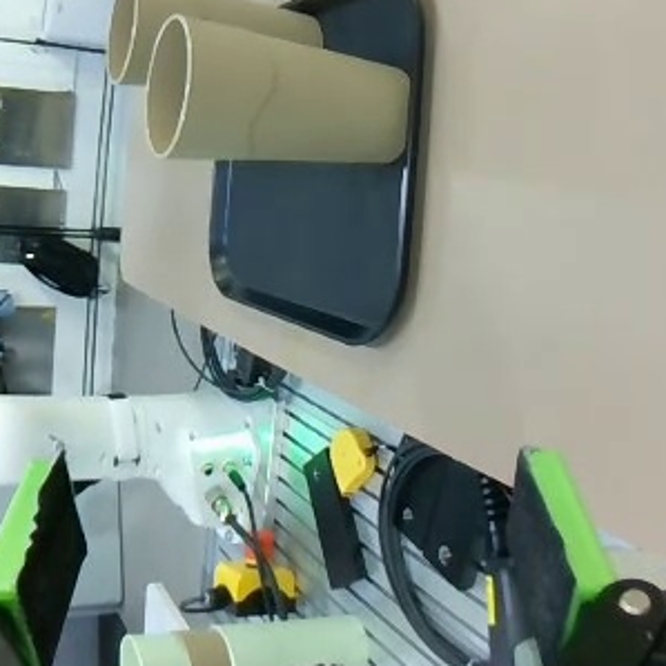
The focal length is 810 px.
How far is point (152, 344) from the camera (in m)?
3.92
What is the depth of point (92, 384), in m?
4.47
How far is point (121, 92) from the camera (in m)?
4.38
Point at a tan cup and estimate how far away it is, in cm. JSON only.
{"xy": [232, 94], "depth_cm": 44.5}
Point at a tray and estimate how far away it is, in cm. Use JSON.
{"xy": [310, 239], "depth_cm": 63.5}
